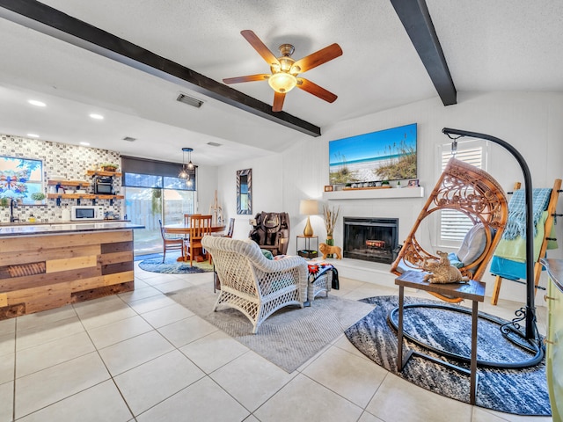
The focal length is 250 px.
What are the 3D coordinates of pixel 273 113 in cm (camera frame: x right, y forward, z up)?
(-14, 421, 167)

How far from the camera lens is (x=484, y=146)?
3.48m

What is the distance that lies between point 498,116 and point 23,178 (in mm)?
8202

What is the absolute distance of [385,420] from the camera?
1.46 meters

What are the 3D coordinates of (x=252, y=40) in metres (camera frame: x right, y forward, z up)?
(-0.24, 2.02, 1.41)

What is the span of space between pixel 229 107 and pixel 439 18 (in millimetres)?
2917

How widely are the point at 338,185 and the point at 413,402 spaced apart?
12.7 feet

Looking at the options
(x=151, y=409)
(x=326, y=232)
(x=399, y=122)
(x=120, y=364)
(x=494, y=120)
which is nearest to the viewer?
(x=151, y=409)

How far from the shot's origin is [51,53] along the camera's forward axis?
2.55m

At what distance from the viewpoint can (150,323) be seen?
2.63m

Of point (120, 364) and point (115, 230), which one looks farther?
point (115, 230)

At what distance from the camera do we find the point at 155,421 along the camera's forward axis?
1.44 m

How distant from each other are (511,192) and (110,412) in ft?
15.6

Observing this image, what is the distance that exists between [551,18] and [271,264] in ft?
10.1

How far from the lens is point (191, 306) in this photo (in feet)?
10.1

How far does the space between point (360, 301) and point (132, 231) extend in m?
3.43

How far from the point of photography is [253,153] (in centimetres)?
641

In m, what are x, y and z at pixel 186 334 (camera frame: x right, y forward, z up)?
(-0.93, 2.42, -1.22)

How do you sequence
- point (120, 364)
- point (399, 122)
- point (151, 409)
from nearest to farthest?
1. point (151, 409)
2. point (120, 364)
3. point (399, 122)

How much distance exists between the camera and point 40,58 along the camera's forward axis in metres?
2.59

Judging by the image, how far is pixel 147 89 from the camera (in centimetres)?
331

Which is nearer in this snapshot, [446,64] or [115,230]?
[446,64]

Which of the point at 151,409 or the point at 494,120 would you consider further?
the point at 494,120
